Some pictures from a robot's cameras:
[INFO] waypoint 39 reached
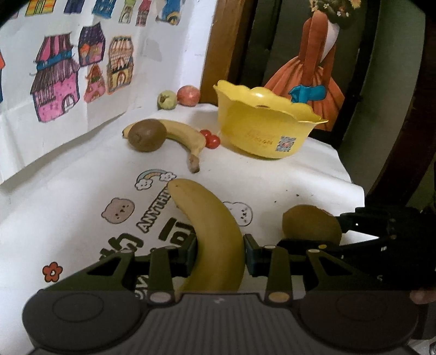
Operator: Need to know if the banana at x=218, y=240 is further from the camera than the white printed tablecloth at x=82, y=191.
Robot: Nope.
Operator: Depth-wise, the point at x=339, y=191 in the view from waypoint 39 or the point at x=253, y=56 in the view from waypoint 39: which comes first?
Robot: The point at x=339, y=191 in the view from waypoint 39.
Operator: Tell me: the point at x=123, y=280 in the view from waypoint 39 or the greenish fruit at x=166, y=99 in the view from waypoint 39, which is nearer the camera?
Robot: The point at x=123, y=280 in the view from waypoint 39.
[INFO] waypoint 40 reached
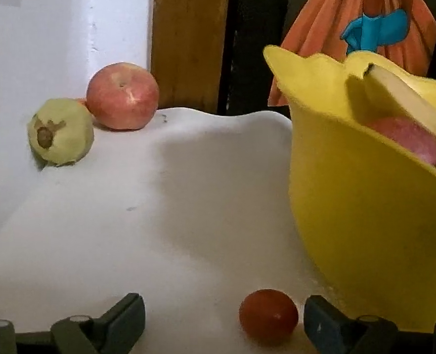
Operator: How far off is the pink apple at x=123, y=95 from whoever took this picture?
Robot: Roughly 307 mm.
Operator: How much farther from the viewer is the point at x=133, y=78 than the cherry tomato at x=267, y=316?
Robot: Roughly 170 mm.
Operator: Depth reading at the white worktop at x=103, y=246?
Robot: Roughly 197 mm.
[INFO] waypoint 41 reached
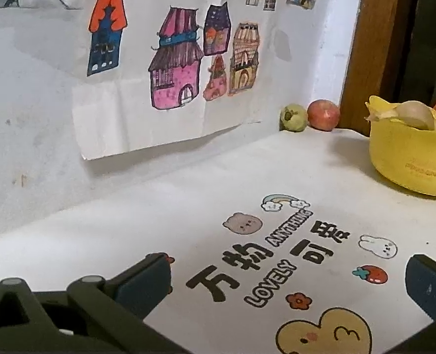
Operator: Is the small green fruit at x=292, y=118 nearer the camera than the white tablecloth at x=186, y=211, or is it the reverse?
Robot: The white tablecloth.
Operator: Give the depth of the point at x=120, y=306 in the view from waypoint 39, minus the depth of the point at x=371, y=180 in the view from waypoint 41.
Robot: -439 mm.
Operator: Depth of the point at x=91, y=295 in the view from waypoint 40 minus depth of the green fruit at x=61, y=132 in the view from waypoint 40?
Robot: Roughly -84 mm.
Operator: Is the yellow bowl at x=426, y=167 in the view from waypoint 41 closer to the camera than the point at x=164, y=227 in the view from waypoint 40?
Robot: Nope.
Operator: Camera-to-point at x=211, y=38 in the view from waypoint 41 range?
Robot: Roughly 414 mm.
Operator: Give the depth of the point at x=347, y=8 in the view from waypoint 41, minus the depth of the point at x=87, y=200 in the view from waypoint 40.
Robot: 448 mm.
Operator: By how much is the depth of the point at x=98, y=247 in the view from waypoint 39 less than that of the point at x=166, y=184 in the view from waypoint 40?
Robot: 104 mm.
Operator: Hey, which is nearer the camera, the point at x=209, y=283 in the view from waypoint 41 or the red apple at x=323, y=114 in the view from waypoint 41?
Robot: The point at x=209, y=283 in the view from waypoint 41.
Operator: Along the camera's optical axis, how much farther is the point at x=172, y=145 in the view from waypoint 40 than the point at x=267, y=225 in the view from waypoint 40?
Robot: Roughly 86 mm.
